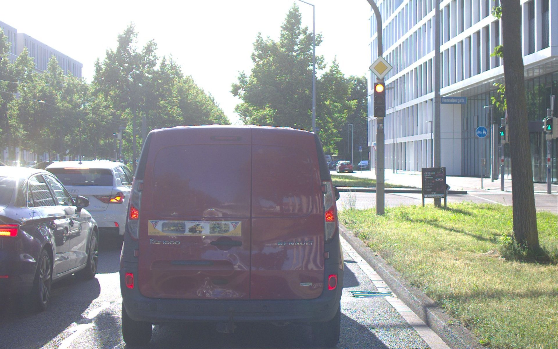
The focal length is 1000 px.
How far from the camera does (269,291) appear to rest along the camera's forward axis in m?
7.43

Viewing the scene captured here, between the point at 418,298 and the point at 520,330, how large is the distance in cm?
240

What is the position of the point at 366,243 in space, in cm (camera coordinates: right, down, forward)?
(150, 122, 1678)

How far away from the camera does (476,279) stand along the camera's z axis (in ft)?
37.4

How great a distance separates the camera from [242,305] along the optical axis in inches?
294

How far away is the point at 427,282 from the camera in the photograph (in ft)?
36.4

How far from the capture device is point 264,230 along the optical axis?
24.5 ft

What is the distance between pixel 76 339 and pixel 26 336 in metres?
0.43

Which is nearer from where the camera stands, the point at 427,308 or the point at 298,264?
the point at 298,264

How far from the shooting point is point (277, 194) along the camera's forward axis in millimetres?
7483

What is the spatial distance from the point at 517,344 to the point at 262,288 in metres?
1.97

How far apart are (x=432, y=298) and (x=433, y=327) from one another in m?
1.05

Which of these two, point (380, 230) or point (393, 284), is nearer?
point (393, 284)

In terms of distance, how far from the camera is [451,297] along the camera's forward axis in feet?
32.6

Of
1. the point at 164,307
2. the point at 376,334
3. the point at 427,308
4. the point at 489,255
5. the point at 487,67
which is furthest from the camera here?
the point at 487,67

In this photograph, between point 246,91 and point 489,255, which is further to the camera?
point 246,91

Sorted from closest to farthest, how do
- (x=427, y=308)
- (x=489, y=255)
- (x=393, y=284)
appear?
(x=427, y=308) → (x=393, y=284) → (x=489, y=255)

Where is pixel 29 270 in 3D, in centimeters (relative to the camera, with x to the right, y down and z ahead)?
(-227, 91, 913)

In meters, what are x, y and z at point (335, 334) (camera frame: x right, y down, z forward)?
(0.46, 1.27, 7.77)

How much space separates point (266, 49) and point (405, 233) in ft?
172

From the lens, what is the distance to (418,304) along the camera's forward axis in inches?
408

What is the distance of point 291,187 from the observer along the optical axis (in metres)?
7.51

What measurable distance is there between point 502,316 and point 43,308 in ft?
14.0
